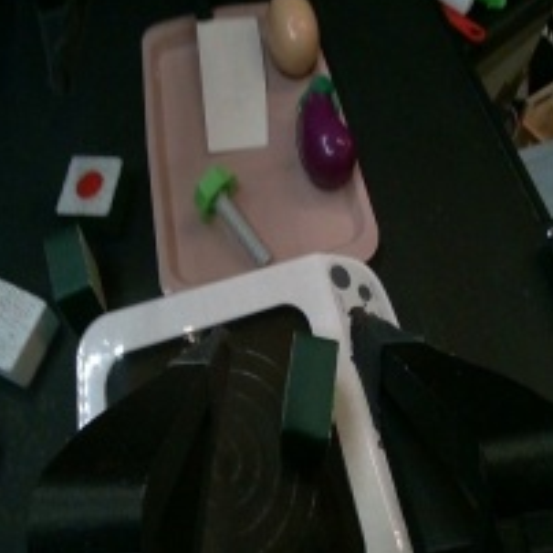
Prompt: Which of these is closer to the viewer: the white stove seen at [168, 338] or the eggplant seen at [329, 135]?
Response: the white stove

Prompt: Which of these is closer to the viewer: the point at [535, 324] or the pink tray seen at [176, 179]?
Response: the point at [535, 324]

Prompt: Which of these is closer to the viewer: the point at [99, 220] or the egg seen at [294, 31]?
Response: the point at [99, 220]

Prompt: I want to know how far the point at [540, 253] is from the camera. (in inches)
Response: 13.1 in

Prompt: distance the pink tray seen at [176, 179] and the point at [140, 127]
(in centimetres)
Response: 6.0 cm

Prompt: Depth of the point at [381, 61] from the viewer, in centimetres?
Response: 41.5 cm

